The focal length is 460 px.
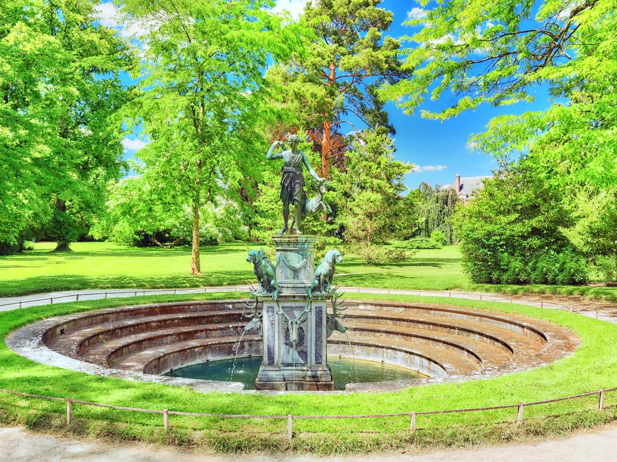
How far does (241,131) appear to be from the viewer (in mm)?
27435

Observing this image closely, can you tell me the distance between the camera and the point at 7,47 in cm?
2032

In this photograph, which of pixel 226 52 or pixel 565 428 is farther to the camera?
pixel 226 52

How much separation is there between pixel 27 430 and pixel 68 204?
43.3m

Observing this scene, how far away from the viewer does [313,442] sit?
20.4ft

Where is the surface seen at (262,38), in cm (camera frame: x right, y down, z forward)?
(-245, -1033, 2437)

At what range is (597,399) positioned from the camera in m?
7.77

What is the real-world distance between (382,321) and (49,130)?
18.3m

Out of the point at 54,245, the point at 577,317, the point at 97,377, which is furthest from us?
the point at 54,245

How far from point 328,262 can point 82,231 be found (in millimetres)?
44006

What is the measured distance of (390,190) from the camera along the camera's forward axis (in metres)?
37.6

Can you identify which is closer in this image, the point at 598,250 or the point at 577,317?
the point at 577,317

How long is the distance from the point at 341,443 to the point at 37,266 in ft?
104

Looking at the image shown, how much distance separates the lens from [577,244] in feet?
81.2

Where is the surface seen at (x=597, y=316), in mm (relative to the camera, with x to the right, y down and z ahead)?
(9861, 2920, 15773)

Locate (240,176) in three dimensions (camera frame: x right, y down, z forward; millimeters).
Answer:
(-3787, -3038, 25158)

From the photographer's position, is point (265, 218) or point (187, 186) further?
point (265, 218)

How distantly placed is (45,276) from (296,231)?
2068 centimetres

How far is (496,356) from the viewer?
1259 centimetres

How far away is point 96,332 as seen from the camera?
44.5ft

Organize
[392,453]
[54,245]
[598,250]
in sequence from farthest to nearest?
1. [54,245]
2. [598,250]
3. [392,453]

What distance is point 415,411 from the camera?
6.67 metres

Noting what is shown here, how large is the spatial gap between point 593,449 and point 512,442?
41.6 inches
